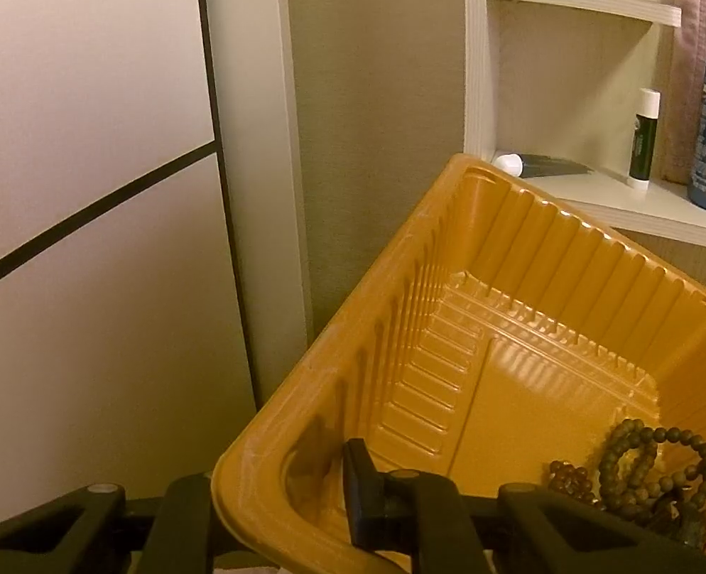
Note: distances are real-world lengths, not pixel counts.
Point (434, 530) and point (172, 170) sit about 348 mm from each other.
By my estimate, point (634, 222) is 295 mm from the camera.
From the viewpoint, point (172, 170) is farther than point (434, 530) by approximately 291 mm.
